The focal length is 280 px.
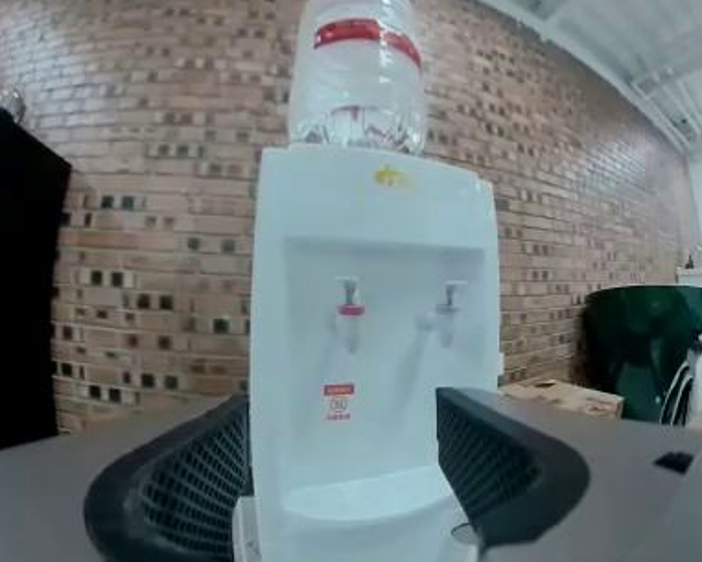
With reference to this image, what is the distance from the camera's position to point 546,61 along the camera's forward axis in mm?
1273

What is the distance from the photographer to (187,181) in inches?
29.82

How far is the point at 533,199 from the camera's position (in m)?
1.13

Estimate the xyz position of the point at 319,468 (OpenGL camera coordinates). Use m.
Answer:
(-0.036, -0.220, -0.294)

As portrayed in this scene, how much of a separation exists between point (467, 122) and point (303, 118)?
38.83 inches

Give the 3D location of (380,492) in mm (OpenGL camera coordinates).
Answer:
(36, -256, -294)

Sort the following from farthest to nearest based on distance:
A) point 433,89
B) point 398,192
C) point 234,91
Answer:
1. point 433,89
2. point 234,91
3. point 398,192

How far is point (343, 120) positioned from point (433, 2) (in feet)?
4.91

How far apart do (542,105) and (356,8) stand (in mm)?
1472

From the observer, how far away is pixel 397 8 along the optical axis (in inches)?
14.52

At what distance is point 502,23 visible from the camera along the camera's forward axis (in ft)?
3.89

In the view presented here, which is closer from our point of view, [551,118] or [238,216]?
[238,216]

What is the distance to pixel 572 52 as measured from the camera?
1398 millimetres

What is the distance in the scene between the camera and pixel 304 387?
0.28m

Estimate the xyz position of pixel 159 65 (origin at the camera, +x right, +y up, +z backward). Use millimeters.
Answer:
(-699, 769, -712)

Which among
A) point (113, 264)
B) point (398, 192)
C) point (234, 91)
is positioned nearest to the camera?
point (398, 192)

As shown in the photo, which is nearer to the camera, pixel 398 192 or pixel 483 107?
pixel 398 192

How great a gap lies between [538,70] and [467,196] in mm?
1795

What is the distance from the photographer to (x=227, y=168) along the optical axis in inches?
31.19

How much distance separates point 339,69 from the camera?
351 millimetres

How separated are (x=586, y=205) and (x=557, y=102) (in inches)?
25.92

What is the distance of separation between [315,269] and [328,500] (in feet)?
0.87

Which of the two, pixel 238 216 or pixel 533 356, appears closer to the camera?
pixel 238 216
